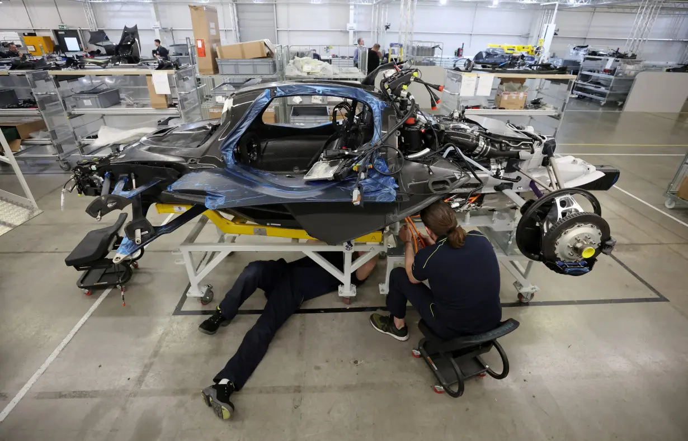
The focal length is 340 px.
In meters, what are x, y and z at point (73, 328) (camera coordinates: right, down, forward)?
(-2.31, 0.93, 2.91)

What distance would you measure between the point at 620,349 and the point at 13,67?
843cm

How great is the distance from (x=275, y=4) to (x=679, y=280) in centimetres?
1632

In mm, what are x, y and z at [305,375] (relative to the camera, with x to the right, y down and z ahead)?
(-288, 1151, 2525)

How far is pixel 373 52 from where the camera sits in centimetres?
880

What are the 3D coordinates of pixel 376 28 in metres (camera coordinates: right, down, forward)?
(1.42, -8.49, 15.05)

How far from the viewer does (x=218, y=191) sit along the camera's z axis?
98.6 inches

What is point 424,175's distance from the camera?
8.64 feet

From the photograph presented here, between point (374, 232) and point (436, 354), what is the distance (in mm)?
1045

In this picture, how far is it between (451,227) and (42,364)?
125 inches

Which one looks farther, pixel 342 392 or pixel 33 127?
pixel 33 127

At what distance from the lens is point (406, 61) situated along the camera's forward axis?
322cm

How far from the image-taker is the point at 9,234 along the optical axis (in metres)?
4.14

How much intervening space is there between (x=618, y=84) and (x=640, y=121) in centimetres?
188

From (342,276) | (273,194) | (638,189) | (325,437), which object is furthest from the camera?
(638,189)

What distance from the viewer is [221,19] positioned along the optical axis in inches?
588

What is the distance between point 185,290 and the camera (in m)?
3.33

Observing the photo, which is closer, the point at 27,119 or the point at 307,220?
the point at 307,220

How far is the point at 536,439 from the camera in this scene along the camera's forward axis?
217cm

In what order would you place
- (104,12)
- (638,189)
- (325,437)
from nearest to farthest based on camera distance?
(325,437)
(638,189)
(104,12)

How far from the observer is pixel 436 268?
211 centimetres

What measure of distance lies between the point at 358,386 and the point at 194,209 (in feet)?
6.61
